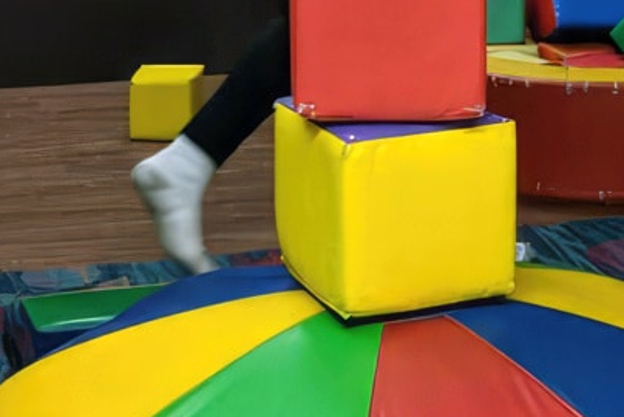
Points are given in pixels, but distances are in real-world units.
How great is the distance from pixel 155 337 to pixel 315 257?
23cm

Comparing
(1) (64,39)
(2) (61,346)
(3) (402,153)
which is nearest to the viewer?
(3) (402,153)

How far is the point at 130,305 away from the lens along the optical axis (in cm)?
274

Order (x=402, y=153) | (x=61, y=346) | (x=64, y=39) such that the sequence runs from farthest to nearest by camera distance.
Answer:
1. (x=64, y=39)
2. (x=61, y=346)
3. (x=402, y=153)

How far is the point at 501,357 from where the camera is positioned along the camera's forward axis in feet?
7.02

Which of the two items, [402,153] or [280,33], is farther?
[280,33]

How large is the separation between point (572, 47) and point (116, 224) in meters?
1.11

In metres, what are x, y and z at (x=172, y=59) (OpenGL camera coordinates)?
(-0.38, 0.40, -4.92)

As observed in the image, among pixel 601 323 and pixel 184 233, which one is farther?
pixel 184 233

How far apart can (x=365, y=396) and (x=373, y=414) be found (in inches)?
1.3

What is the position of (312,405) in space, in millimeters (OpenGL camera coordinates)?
(1, -225, -2070)

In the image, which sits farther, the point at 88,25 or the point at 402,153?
the point at 88,25

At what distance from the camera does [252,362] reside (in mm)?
2146

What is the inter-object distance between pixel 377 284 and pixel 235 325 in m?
0.19

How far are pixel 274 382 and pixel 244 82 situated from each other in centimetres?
73

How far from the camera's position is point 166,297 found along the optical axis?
2.42 meters

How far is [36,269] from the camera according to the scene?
11.4ft

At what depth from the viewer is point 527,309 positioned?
226cm

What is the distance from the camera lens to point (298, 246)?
7.56ft

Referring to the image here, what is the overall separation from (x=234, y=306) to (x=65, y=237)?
1.44 m

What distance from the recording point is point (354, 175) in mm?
2123

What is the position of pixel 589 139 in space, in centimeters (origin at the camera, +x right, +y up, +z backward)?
(57, 14, -370)

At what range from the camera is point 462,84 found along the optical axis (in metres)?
2.17
